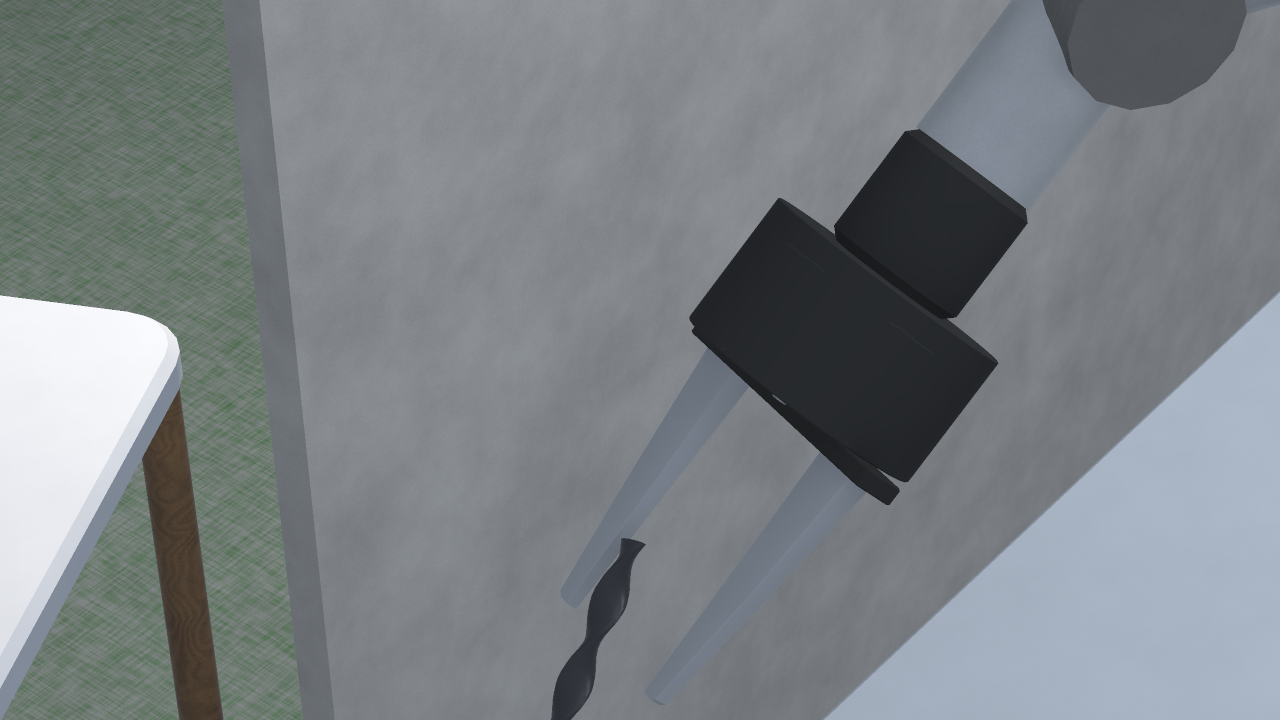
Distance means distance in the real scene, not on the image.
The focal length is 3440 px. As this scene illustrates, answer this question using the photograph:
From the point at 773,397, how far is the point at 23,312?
110.5 cm

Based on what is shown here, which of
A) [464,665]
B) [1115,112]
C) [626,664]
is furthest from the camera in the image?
[1115,112]

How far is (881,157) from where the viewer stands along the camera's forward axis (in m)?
1.688

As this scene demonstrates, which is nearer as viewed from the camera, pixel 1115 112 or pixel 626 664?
pixel 626 664

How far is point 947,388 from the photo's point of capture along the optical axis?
98.6 cm

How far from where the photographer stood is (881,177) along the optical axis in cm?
99.8

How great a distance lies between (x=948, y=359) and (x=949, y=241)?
1.36 inches

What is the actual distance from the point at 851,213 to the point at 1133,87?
0.089m

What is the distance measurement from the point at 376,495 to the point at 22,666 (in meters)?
0.445

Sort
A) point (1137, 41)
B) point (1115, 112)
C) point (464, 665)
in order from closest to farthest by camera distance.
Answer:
point (1137, 41), point (464, 665), point (1115, 112)

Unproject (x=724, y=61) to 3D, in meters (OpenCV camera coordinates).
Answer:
(0.038, -0.134, 1.537)

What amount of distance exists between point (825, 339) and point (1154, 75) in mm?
123

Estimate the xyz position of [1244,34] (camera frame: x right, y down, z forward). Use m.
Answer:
(0.348, -0.188, 1.979)

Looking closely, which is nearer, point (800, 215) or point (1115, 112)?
point (800, 215)

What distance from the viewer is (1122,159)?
191.2cm

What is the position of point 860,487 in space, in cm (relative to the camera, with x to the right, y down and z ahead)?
(6.2, 3.6, 97.0)

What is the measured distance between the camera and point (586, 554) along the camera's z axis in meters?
1.047

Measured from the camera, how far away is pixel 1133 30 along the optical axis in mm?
976

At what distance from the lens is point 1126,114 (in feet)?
6.213

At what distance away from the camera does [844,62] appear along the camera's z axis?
5.325 ft

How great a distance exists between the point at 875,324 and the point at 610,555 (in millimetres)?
125

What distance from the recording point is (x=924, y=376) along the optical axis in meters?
0.979
